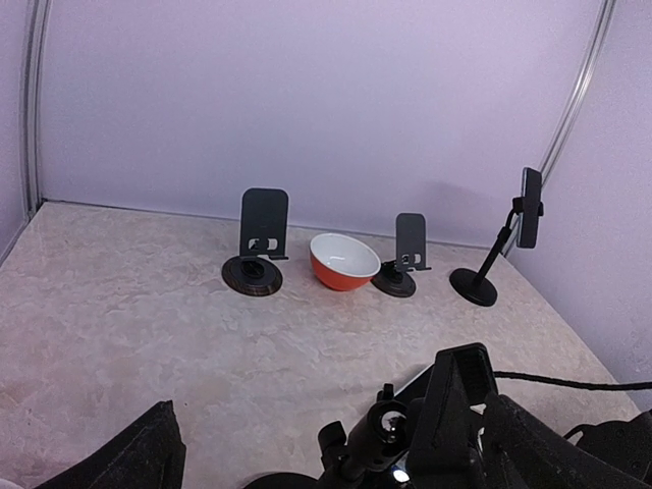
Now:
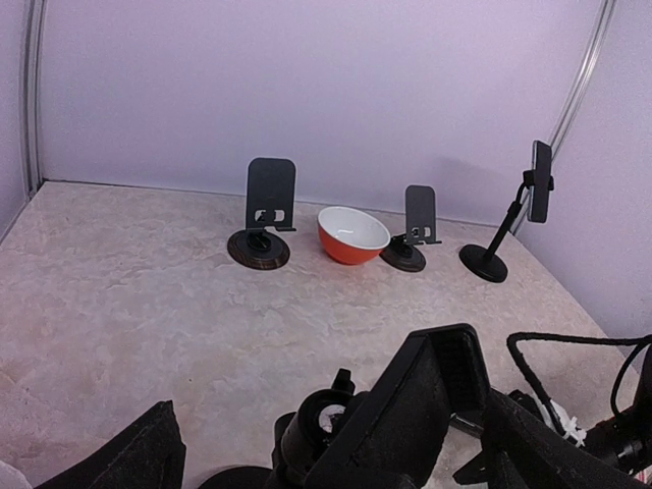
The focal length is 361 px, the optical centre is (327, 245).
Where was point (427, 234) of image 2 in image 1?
[417, 261]
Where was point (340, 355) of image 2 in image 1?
[330, 380]
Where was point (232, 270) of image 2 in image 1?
[227, 296]
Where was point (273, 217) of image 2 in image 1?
[266, 246]
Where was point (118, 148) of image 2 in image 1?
[116, 171]
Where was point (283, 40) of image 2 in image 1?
[278, 67]
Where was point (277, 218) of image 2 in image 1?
[270, 247]
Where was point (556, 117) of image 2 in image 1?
[548, 140]
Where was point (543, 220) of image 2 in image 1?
[532, 246]
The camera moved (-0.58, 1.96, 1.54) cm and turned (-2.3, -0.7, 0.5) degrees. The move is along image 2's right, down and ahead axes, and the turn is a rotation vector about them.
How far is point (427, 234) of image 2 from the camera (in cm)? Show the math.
In image 1: (417, 261)
Lens distortion: small
With the camera's turn undone = (417, 261) rotated by (2.3, 0.7, -0.5) degrees = (422, 246)
Disparity in y = 246 - 234 = 12 px
Pixels from centre = 246 - 245 = 1 px
Depth = (focal length × move down - pixels from centre × move ahead) / disparity = (361 × 1.96 - 1 × 1.54) / 12 = (707.56 - 1.54) / 12 = 706.02 / 12 = 58.8 cm
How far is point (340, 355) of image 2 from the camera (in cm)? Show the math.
In image 1: (330, 380)
Lens distortion: too large to triangulate
Depth by eye ≈ 40.5 cm
